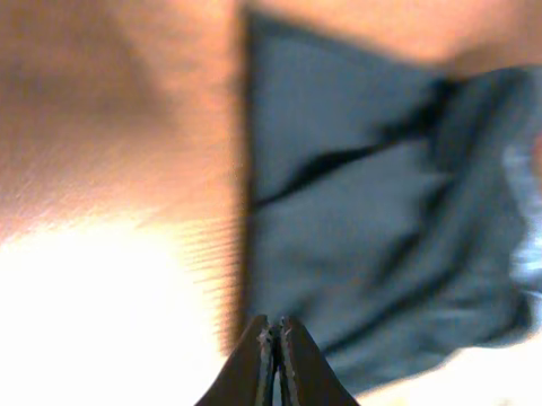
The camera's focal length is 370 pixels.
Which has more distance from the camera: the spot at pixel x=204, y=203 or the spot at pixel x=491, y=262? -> The spot at pixel x=491, y=262.
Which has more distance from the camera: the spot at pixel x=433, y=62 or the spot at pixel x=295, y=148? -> The spot at pixel x=433, y=62.
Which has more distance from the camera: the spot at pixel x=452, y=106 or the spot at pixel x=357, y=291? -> The spot at pixel x=452, y=106.
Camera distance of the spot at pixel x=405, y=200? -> 237 millimetres.
